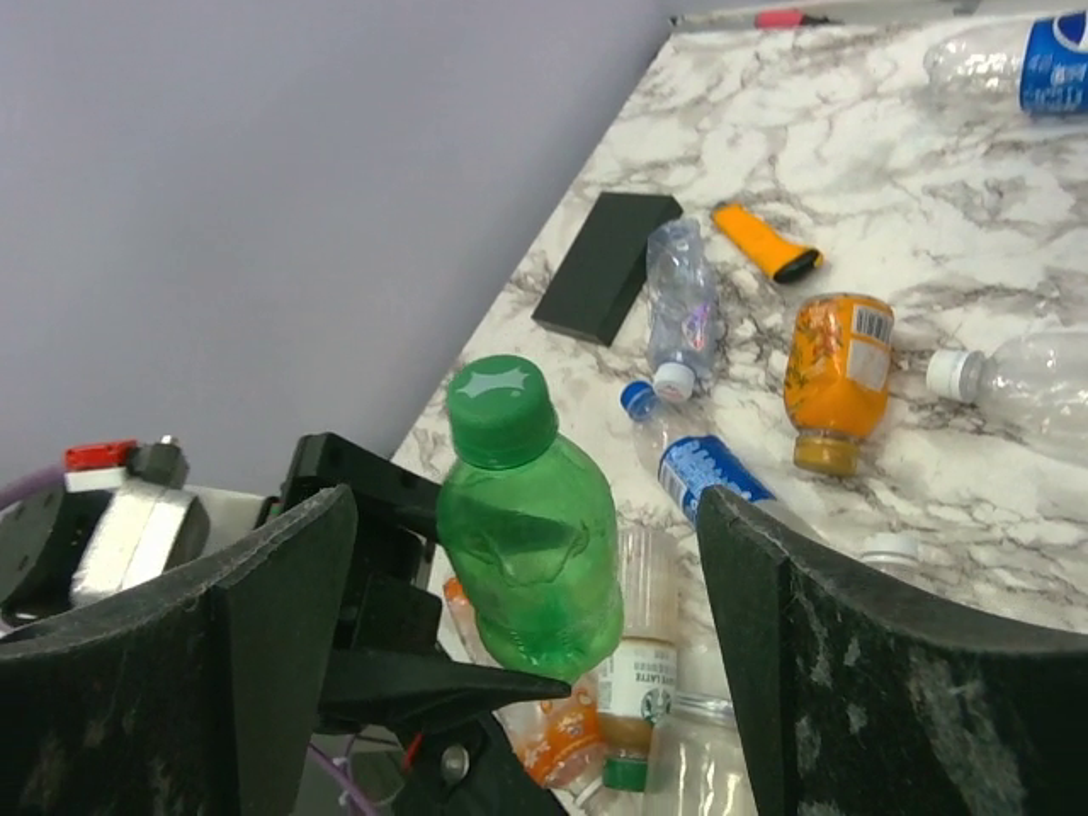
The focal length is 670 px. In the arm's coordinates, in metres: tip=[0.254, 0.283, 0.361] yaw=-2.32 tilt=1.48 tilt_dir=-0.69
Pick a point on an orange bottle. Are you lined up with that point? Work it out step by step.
Orange bottle: at (840, 356)
Going straight down, the gripper lands at: (898, 710)
Gap right in the picture ≈ 0.037 m (measured parallel to the ground, though from here the point appears left of the landing spot)
Gap up in the picture ≈ 0.198 m
Picture right, in the arm's axes = (cos(yaw), sin(yaw)) = (cos(-2.32), sin(-2.32)) = (-0.681, -0.732)
Picture up, in the arm's axes = (-sin(yaw), cos(yaw)) = (0.732, -0.681)
Move = gap right × picture right + gap up × picture up = 0.037 × (-0.681, -0.732) + 0.198 × (0.732, -0.681) = (0.120, -0.162) m
Goal = tip + move = (0.254, 0.283) + (0.120, -0.162) = (0.374, 0.121) m
Length of the move = √(0.120² + (-0.162)²) = 0.202 m
Lined up (within 0.02 m)? 0.202 ≥ 0.02, so no
